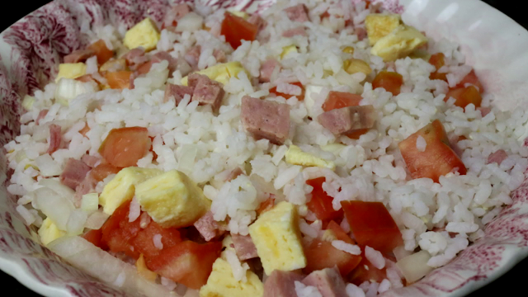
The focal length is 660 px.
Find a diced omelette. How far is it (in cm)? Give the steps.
Pixel: (172, 200)
Opposite edges: (135, 189), (208, 209)
Size in the image = sqrt((208 - 135)^2 + (209 - 189)^2) = 76 px
True size: about 2.4 cm
Depth = focal length * true size / size in the image = 660 * 2.4 / 76 = 20.8 cm
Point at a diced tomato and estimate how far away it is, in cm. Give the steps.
Pixel: (186, 262)
Opposite edges: (149, 268), (218, 256)
Size in the image = sqrt((218 - 149)^2 + (268 - 256)^2) = 70 px
True size: about 2.2 cm
Depth = focal length * true size / size in the image = 660 * 2.2 / 70 = 20.7 cm
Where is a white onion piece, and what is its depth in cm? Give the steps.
Pixel: (415, 266)
Opposite edges: (402, 273), (430, 257)
Size in the image = sqrt((430 - 402)^2 + (273 - 257)^2) = 32 px
True size: about 1.0 cm
Depth = focal length * true size / size in the image = 660 * 1.0 / 32 = 20.6 cm
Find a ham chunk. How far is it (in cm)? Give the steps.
Pixel: (347, 119)
Opposite edges: (319, 122), (374, 115)
Size in the image = sqrt((374 - 319)^2 + (122 - 115)^2) = 55 px
True size: about 2.0 cm
Depth = focal length * true size / size in the image = 660 * 2.0 / 55 = 24.0 cm
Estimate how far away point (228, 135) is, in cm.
23.9
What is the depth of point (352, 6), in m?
0.316
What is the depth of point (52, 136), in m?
0.249
